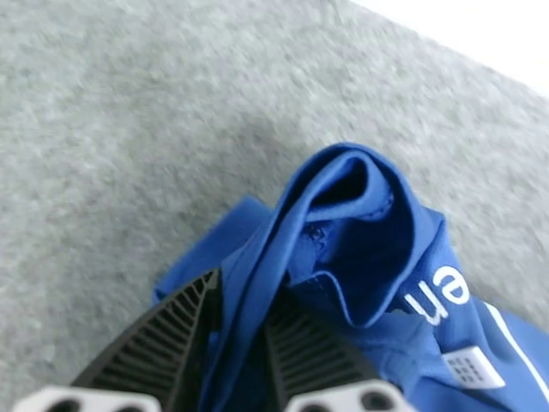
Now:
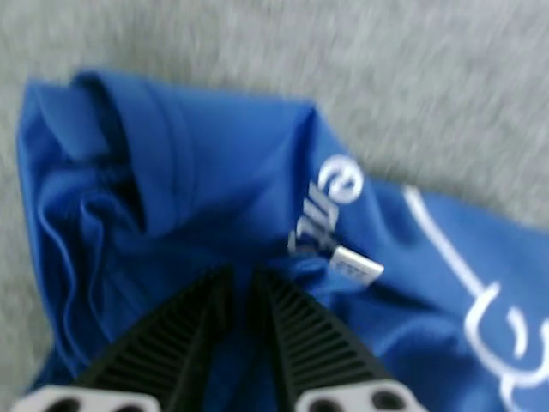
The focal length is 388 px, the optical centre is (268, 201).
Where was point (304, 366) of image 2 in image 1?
on the gripper
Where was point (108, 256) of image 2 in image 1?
hidden
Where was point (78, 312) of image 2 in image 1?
hidden
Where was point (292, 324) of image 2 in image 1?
on the gripper
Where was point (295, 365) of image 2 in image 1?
on the gripper
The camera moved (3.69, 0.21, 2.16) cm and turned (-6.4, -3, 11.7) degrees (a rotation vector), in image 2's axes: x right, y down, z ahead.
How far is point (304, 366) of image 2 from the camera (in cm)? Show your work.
In image 1: it moves with the camera, so can't triangulate
Depth ≈ 8.5 cm
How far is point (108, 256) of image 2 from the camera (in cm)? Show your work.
In image 1: hidden, so can't triangulate
Depth ≈ 13.3 cm
